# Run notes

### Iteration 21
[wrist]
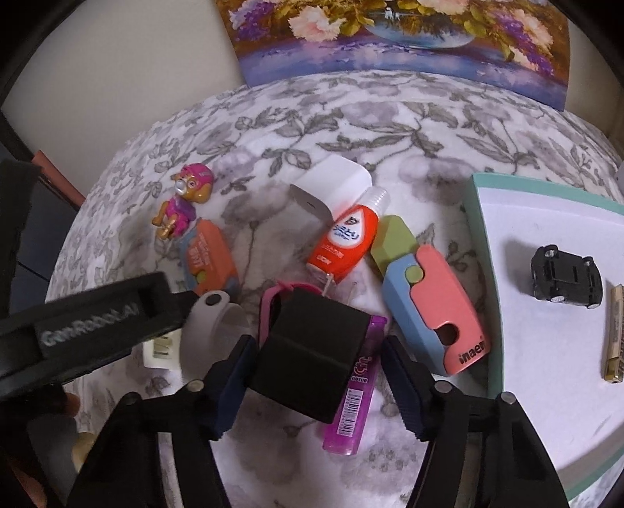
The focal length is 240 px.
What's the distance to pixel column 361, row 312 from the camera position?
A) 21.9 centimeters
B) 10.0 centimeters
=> B
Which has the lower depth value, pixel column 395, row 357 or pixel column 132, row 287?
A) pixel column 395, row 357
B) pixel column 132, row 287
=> B
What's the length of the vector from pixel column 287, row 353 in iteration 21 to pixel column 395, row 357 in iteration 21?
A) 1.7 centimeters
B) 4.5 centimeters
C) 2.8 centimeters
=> B

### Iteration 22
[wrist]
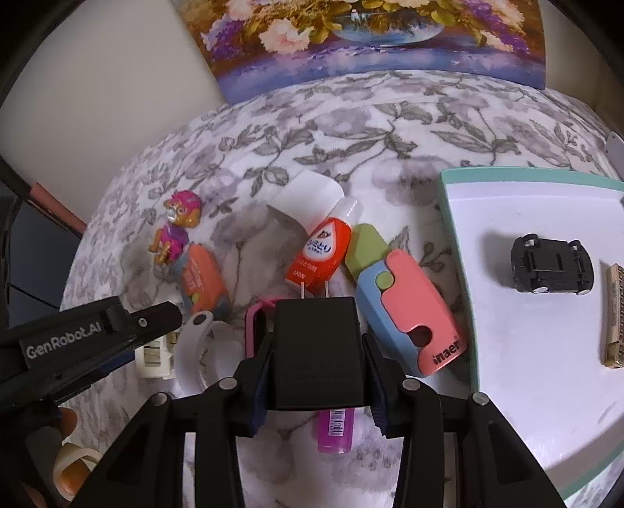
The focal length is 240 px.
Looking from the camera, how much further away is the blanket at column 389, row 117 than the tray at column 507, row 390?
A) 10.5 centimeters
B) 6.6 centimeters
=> A
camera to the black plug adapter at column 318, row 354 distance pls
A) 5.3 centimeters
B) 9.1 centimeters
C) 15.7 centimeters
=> B
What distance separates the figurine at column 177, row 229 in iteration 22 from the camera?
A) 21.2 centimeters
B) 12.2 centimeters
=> A
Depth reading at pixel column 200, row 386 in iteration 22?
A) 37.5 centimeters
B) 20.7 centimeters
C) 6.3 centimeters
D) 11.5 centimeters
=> D
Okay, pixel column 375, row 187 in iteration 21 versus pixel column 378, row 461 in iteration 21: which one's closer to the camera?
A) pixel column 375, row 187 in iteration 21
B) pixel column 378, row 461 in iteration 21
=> B
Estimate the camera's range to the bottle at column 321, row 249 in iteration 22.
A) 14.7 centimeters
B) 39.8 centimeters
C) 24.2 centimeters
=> A
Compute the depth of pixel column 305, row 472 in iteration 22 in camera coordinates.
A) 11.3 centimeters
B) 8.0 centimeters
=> A
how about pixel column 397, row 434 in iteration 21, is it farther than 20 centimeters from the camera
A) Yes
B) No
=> B
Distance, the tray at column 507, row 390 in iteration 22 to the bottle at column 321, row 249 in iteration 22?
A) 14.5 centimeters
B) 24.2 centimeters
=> A
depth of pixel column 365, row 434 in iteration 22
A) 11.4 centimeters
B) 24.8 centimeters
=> A
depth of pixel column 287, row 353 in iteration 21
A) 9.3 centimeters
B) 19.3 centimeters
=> A
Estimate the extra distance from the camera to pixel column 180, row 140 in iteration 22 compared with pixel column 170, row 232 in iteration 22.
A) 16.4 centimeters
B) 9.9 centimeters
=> A
